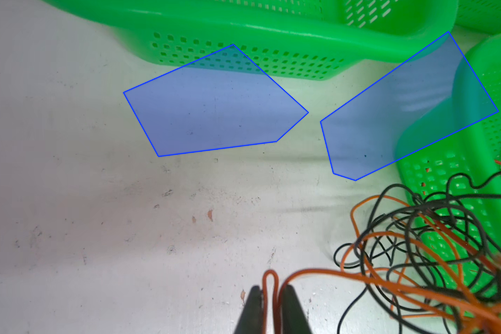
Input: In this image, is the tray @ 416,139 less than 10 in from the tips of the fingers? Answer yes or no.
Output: Yes
